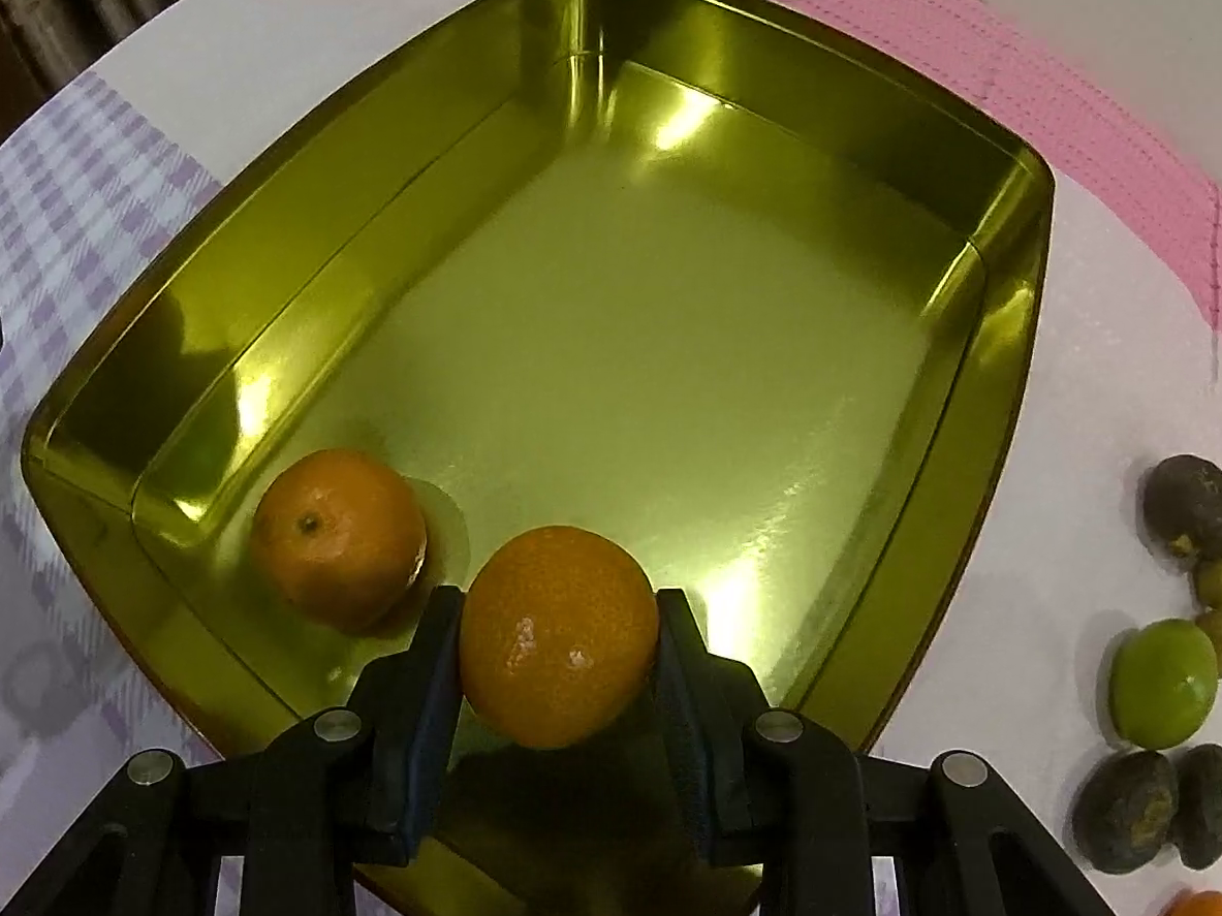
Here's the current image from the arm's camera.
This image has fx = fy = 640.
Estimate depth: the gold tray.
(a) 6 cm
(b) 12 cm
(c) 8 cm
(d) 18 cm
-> d
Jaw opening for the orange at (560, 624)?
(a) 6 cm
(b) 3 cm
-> b
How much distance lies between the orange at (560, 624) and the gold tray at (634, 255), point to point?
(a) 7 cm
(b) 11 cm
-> b
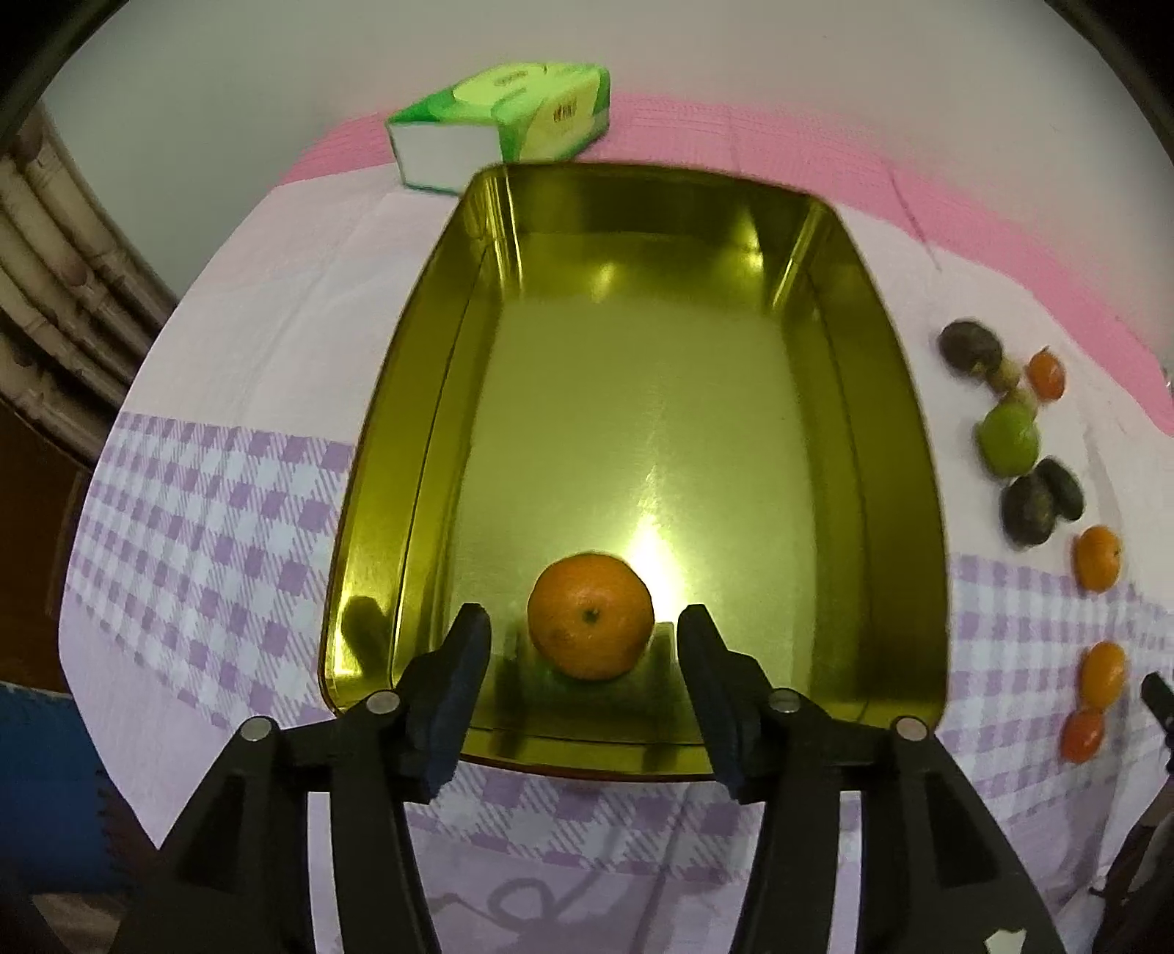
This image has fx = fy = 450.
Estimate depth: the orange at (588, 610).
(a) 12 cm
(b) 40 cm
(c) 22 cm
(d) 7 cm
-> a
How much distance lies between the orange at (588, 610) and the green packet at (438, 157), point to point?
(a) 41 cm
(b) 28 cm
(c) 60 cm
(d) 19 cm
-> b
